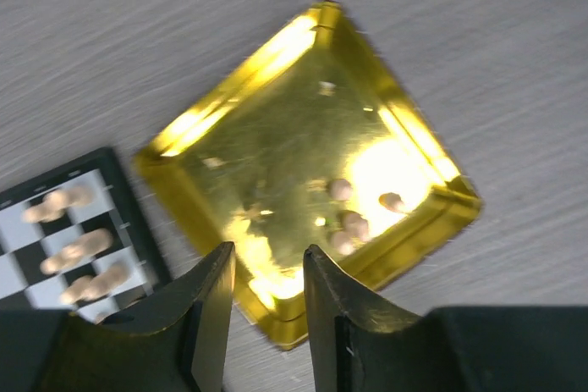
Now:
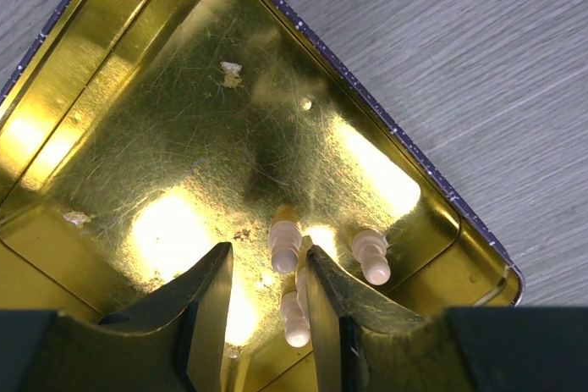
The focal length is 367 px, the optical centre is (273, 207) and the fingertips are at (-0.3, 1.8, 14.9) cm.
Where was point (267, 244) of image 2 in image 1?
[328, 193]
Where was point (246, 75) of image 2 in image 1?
[335, 89]
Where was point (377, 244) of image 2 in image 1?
[396, 203]
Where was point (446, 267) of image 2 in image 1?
[436, 228]
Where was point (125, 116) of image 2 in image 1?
[260, 105]
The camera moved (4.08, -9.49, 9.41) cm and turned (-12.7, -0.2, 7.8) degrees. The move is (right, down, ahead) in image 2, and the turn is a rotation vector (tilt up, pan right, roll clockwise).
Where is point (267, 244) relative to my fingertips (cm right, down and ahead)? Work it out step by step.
In image 1: (328, 193)
Lens distortion: small
Corrected for the turn = (328, 193) rotated by (12.7, 0.2, -7.8) degrees = (323, 102)
Parallax in y = 102 - 244 = -142 px
Pixels from centre = 102 - 207 = -105 px
Depth = (focal length * move down - pixels from centre * move ahead) / parallax = (367 * (-9.49) - (-105) * 9.41) / (-142) = (-3482.83 - (-988.05)) / (-142) = -2494.78 / (-142) = 17.6 cm
Right of the camera = (x - centre x) * depth / focal length = (267 - 273) * 17.6 / 367 = -0.3 cm
Down from the camera = (y - centre y) * depth / focal length = (244 - 207) * 17.6 / 367 = 1.8 cm
Offset = (right, down, depth) - fingertips = (-0.3, 1.8, 17.6) - (-0.3, 1.8, 14.9) = (0.0, 0.0, 2.7) cm
Is that point where the fingertips would close? no
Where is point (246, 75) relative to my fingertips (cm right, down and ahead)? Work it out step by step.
In image 1: (335, 89)
Lens distortion: small
Corrected for the turn = (335, 89) rotated by (12.7, 0.2, -7.8) degrees = (319, -18)
Parallax in y = -18 - 75 = -93 px
Pixels from centre = -18 - 207 = -225 px
Depth = (focal length * move down - pixels from centre * move ahead) / parallax = (367 * (-9.49) - (-225) * 9.41) / (-93) = (-3482.83 - (-2117.25)) / (-93) = -1365.58 / (-93) = 14.7 cm
Right of the camera = (x - centre x) * depth / focal length = (246 - 273) * 14.7 / 367 = -1.1 cm
Down from the camera = (y - centre y) * depth / focal length = (75 - 207) * 14.7 / 367 = -5.3 cm
Offset = (right, down, depth) - fingertips = (-1.1, -5.3, 14.7) - (-0.3, 1.8, 14.9) = (-0.8, -7.1, -0.2) cm
Is that point where the fingertips would close? no
